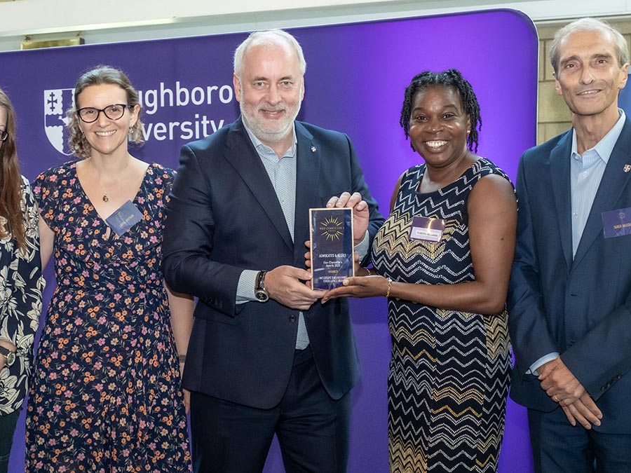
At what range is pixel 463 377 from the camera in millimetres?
2318

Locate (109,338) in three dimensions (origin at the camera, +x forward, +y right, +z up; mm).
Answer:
(2556, -731, -364)

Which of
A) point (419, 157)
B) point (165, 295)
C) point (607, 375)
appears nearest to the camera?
point (607, 375)

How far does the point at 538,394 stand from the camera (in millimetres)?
2441

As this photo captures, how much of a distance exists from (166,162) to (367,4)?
123 cm

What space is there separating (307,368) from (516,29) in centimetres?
174

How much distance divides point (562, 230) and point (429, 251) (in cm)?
45

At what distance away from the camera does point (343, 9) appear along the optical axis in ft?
11.9

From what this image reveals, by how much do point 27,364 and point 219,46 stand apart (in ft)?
5.60

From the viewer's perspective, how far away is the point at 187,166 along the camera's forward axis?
249 cm

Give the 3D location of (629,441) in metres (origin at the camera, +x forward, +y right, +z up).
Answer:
(2.34, 0.98, -0.64)

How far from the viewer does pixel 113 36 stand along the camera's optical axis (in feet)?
16.7

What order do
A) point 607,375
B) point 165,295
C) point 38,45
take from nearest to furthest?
point 607,375 < point 165,295 < point 38,45

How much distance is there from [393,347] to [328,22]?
8.67 feet

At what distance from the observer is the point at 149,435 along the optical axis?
8.54 ft

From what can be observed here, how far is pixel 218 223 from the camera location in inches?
96.1

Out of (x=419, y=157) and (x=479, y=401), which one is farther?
(x=419, y=157)

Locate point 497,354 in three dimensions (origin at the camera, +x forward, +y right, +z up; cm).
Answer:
(238, 59, -38)

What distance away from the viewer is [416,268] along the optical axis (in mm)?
2368

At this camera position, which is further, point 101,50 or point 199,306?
point 101,50

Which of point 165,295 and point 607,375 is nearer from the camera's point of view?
point 607,375

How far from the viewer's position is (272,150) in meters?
2.53

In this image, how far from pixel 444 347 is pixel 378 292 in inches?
10.7
